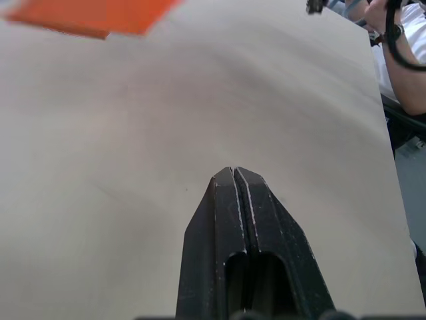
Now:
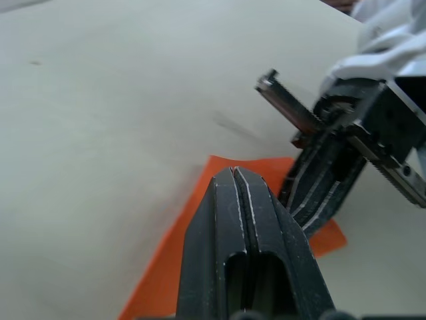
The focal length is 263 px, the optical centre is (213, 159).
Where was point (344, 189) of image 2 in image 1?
moved
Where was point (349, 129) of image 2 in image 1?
moved
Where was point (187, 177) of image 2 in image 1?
[194, 128]
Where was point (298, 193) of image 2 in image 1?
moved
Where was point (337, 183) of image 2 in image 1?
moved
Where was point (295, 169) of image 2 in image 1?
moved
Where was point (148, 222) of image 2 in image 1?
[165, 156]
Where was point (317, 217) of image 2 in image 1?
moved
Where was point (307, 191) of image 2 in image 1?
moved
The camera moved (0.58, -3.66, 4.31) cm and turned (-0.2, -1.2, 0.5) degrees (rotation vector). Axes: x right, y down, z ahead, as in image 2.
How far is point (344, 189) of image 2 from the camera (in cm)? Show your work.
Match in image 1: it moved, so can't triangulate
Depth: about 13.7 cm
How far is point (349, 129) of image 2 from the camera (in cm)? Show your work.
Match in image 1: it moved, so can't triangulate
Depth: about 12.6 cm
